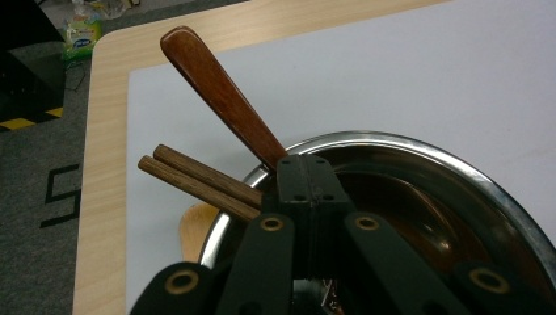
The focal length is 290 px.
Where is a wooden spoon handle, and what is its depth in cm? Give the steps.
Position in the image: (186, 50)
Edges: (213, 109), (236, 88)
Apparent span = √((236 - 213)² + (109 - 88)²) = 31 px
True span ≈ 1.4 cm
Depth = focal length · true span / apparent span = 290 · 1.4 / 31 = 13.1 cm
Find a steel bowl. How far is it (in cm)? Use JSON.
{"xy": [454, 214], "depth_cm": 11.5}
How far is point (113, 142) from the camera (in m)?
0.224
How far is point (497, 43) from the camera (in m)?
0.220
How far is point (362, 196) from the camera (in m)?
0.137
